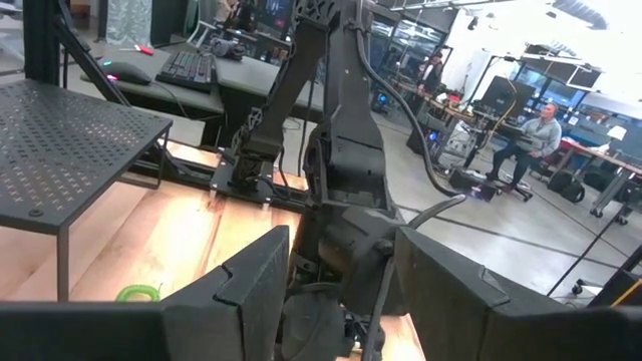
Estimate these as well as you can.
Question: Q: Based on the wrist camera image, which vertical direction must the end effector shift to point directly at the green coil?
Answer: down

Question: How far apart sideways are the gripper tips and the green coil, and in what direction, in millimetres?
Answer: 234 to the left

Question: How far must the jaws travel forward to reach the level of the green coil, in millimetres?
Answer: 224

